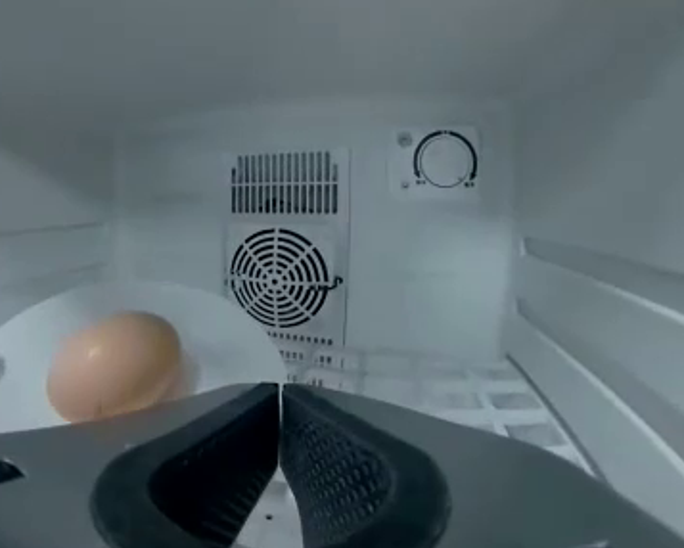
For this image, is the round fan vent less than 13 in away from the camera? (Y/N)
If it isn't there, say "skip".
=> Y
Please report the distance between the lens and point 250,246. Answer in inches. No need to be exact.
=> 9
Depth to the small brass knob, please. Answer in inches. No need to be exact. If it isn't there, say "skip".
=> skip
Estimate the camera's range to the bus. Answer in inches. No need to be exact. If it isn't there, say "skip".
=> skip
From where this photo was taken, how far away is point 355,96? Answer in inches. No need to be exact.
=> 7
